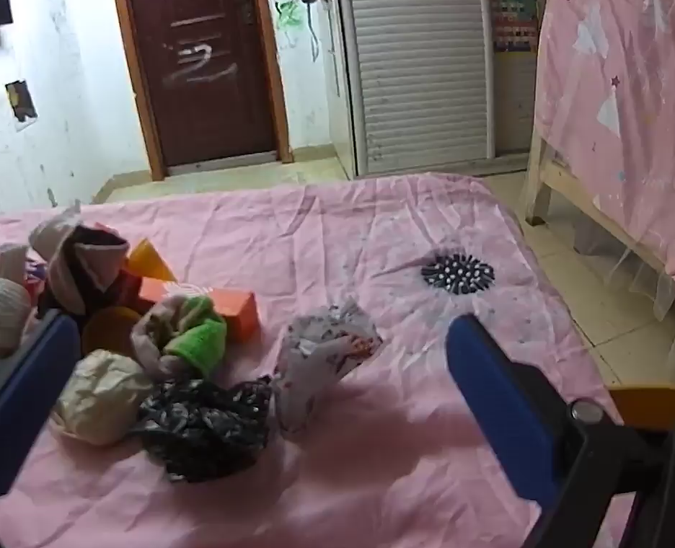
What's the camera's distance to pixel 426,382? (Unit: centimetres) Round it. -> I'd say 23 centimetres.
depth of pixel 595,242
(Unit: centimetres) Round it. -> The camera is 151 centimetres from pixel 595,242.
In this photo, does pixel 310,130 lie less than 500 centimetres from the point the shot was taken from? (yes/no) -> yes
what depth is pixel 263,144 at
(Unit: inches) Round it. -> Roughly 105 inches from the viewpoint.
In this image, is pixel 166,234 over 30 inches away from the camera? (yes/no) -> no
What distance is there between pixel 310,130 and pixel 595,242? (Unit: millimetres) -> roughly 1787 millimetres
